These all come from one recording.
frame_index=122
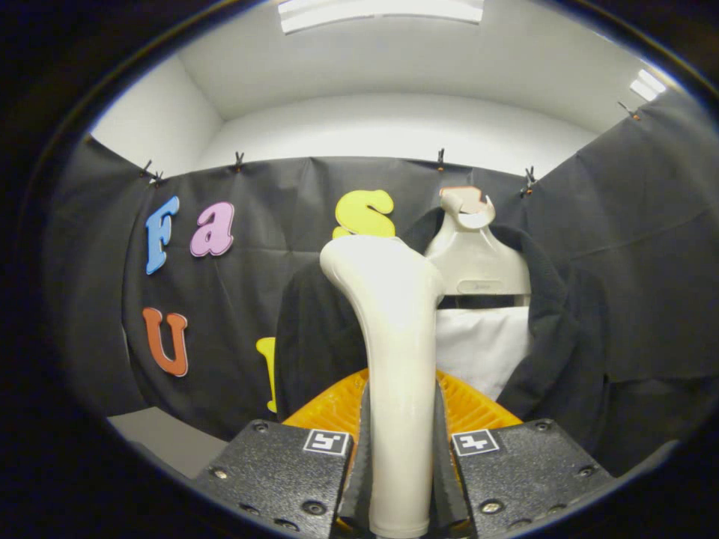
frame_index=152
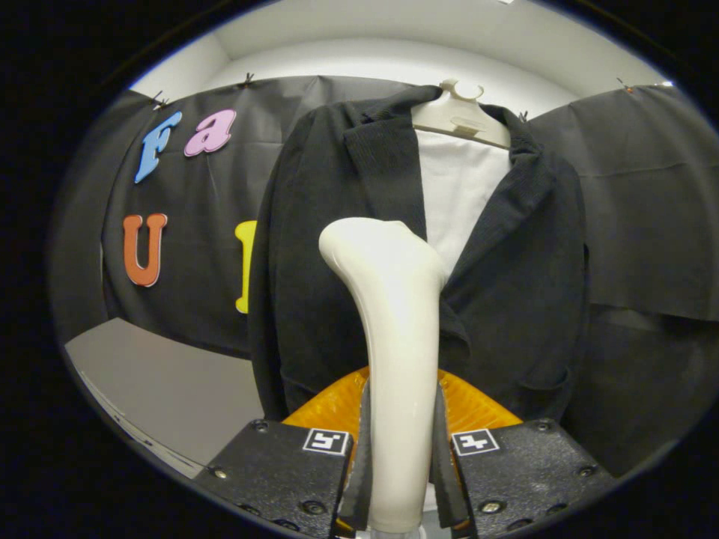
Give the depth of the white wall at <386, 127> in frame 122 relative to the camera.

~804 mm

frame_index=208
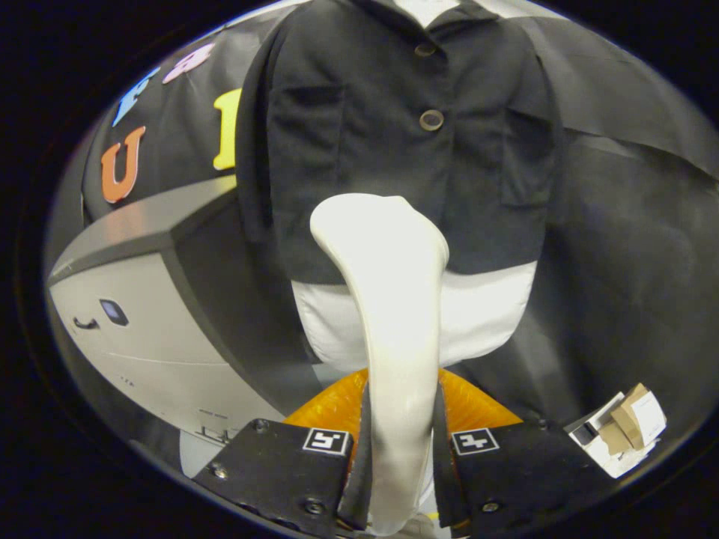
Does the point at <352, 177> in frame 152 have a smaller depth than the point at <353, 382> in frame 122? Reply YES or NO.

NO

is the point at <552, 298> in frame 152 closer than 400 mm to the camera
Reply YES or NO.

YES

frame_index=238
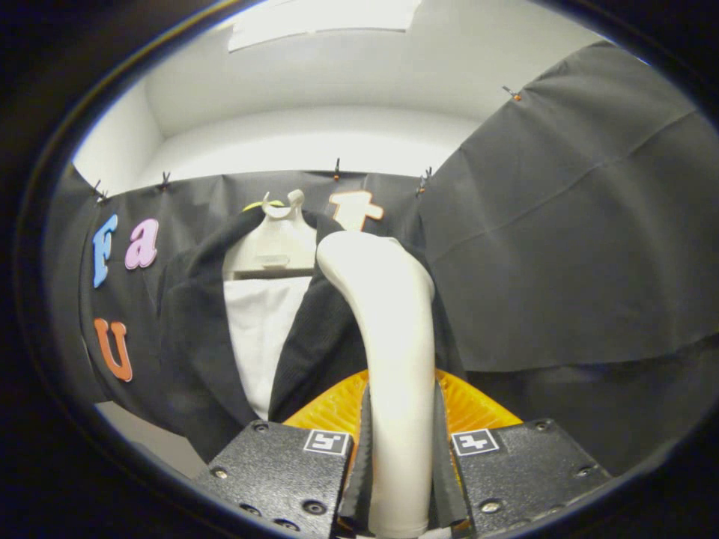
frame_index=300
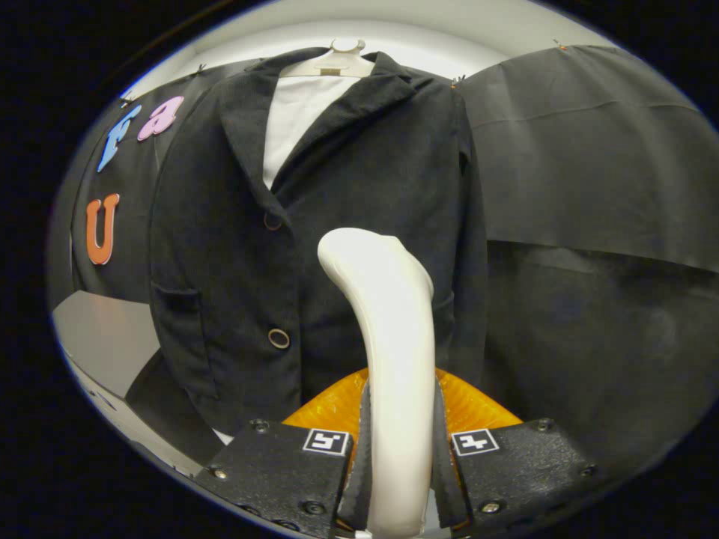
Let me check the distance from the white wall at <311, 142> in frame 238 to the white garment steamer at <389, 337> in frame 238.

~1074 mm

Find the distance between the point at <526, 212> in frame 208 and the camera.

~231 mm

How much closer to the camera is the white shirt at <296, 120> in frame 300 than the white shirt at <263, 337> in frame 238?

44 mm

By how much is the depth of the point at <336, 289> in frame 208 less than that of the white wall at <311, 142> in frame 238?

643 mm

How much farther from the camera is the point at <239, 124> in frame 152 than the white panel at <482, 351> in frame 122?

403 mm

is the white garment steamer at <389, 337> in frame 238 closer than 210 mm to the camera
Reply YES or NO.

YES

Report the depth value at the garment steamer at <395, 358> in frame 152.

~105 mm

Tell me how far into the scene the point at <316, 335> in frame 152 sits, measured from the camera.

~206 mm

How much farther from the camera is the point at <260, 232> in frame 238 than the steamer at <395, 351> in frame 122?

211 mm

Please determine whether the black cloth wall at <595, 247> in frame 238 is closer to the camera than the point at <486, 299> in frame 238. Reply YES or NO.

YES

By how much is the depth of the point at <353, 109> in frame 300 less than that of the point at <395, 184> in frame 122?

568 mm

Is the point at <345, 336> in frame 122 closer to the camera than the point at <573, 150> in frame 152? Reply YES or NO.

YES

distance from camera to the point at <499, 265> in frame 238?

~476 mm

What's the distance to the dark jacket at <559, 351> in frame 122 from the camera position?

~150 mm

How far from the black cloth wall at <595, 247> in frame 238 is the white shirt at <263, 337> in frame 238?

~507 mm

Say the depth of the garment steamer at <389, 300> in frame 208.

~119 mm

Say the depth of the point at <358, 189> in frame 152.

~205 mm

